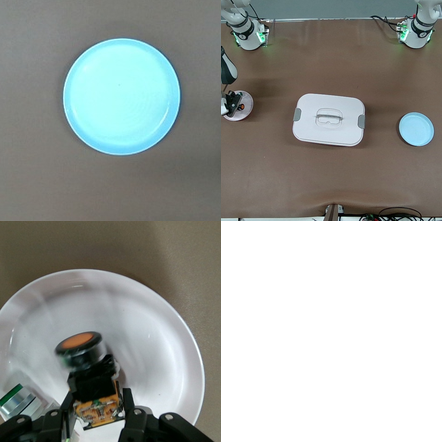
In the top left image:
Can the hand, opened 40cm, get around the light blue plate seen at (122, 97)? Format: JSON -> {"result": true}
